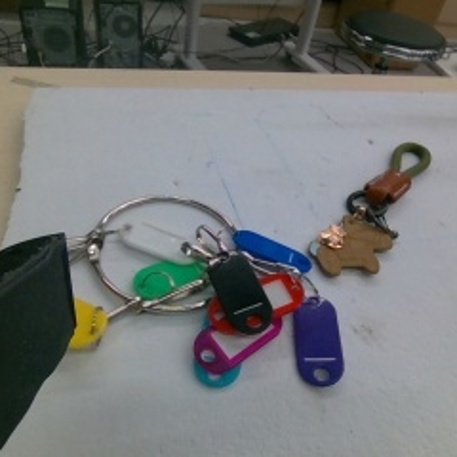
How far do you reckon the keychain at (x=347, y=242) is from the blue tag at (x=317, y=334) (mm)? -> 74 mm
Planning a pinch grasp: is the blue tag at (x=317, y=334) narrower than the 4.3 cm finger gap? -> yes
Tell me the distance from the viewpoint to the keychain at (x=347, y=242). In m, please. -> That's 0.252 m.
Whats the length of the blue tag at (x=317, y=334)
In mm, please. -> It measures roughly 44 mm.
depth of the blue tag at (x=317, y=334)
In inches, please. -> Maybe 7.9 in.
